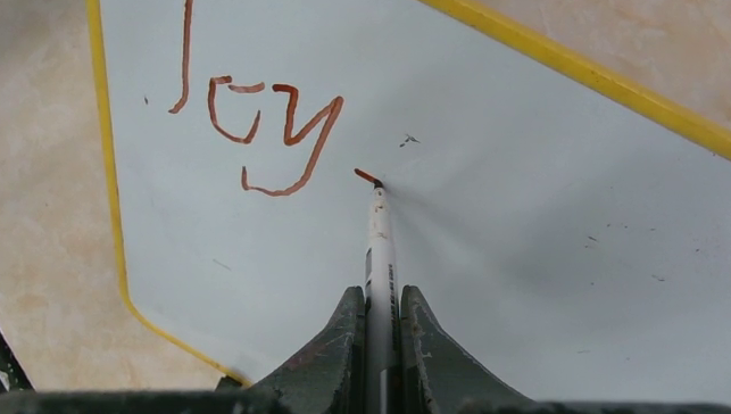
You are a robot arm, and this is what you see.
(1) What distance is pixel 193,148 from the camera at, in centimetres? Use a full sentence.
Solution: Pixel 193,148 has a depth from the camera of 22.7 cm.
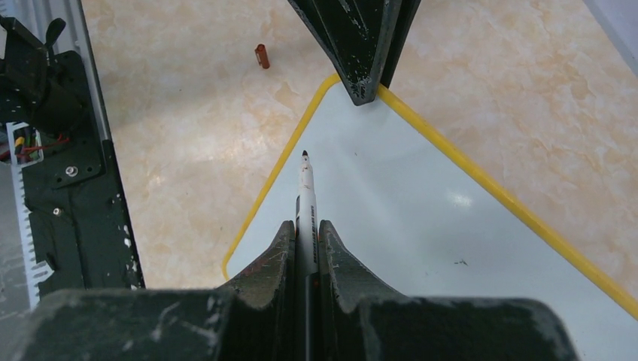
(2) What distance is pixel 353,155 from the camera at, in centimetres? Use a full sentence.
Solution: Pixel 353,155 has a depth from the camera of 19.6 cm.
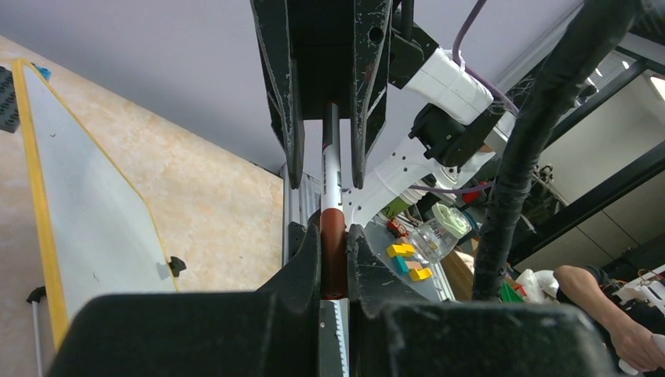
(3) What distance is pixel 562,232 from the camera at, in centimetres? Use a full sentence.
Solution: Pixel 562,232 has a depth from the camera of 403.7 cm.
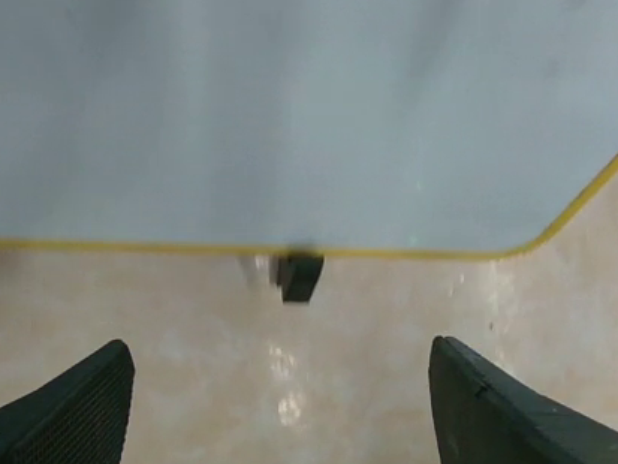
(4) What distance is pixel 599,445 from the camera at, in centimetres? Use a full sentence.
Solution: Pixel 599,445 has a depth from the camera of 8.6 cm.
